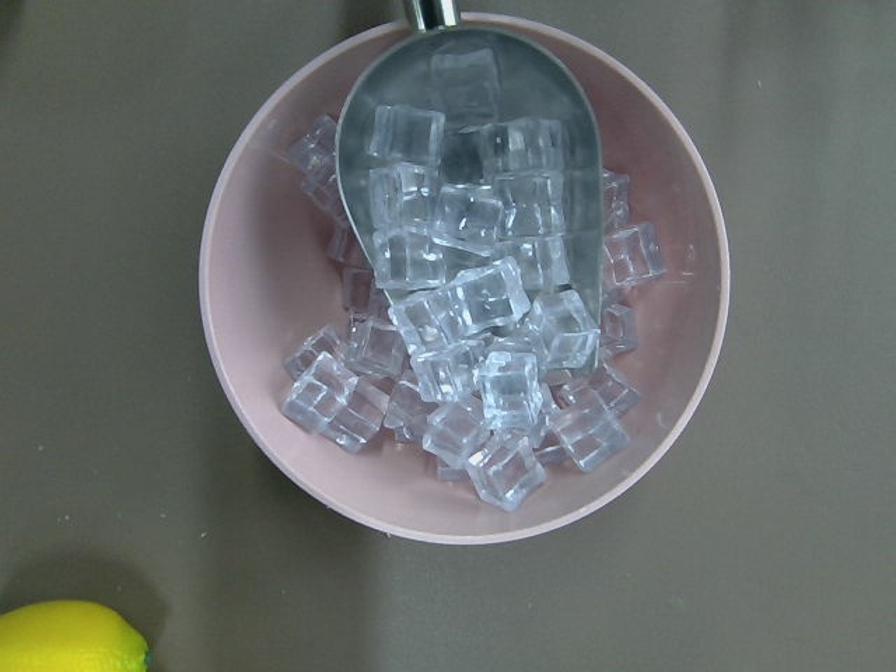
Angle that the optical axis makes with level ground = 88 degrees
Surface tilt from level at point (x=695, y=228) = 77 degrees
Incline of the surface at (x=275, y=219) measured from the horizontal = 74 degrees
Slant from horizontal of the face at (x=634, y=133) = 76 degrees
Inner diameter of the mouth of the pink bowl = 8 inches
